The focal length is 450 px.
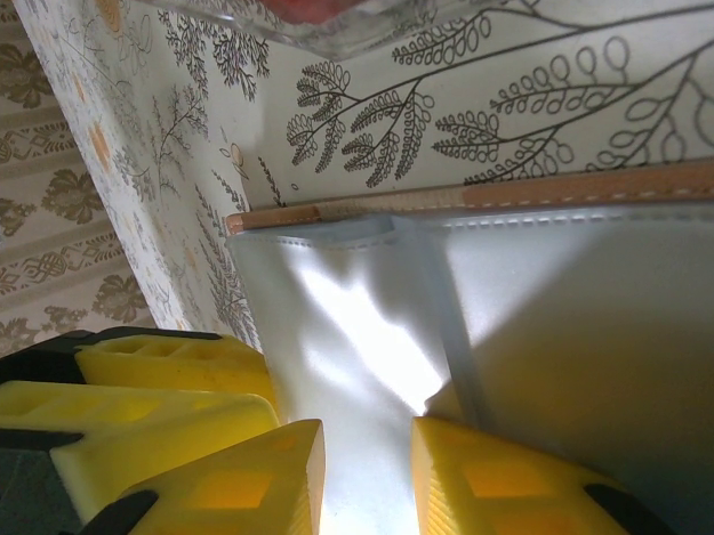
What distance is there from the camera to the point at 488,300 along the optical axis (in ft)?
0.23

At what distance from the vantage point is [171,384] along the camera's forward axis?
119 mm

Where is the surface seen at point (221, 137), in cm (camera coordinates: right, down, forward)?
(-4.3, -4.2, 14.3)

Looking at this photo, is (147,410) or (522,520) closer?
(522,520)

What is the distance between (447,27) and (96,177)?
0.49 meters

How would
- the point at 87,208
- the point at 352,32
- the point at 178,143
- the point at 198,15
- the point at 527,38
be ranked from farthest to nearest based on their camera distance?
the point at 87,208 > the point at 178,143 > the point at 198,15 > the point at 352,32 > the point at 527,38

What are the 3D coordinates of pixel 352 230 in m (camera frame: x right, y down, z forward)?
(-0.001, -0.007, 0.089)

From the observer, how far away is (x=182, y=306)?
13.33 inches

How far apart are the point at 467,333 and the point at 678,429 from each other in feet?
0.10

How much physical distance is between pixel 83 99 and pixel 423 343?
0.36 metres

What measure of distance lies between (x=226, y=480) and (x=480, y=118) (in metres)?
0.07

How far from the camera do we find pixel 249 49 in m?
0.11

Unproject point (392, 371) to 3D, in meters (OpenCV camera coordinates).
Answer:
(0.008, 0.022, 0.095)

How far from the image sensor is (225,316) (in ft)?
0.78

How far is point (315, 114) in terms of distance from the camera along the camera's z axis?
95mm

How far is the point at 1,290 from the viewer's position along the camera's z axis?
52.5 cm

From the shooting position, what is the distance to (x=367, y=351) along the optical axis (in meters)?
0.10

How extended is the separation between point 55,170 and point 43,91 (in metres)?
0.09

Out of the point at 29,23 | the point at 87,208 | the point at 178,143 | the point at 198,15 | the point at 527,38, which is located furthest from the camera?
the point at 87,208

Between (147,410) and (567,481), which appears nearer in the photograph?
(567,481)

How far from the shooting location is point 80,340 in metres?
0.13

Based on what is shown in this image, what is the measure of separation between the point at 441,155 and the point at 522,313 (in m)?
0.03

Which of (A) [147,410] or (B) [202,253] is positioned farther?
(B) [202,253]
